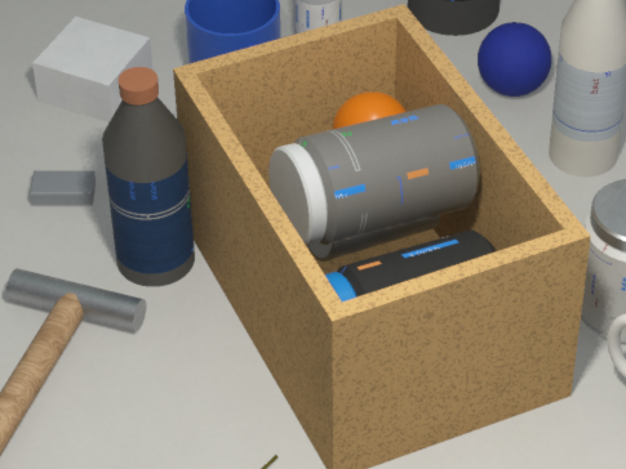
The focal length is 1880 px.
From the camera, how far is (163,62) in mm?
1746

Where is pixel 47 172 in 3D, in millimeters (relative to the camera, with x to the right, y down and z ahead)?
(-227, -54, 1612)

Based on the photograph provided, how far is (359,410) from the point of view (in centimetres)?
134.2

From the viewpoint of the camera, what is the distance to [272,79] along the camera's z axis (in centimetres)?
149.8

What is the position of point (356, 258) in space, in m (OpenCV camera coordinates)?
(0.036, 0.020, 1.549)

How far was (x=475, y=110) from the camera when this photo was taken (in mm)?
1425

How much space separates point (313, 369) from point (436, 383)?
9.1 cm

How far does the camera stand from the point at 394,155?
1384mm

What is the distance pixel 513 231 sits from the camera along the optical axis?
1416mm

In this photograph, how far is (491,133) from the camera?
1406mm

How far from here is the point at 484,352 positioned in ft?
4.46
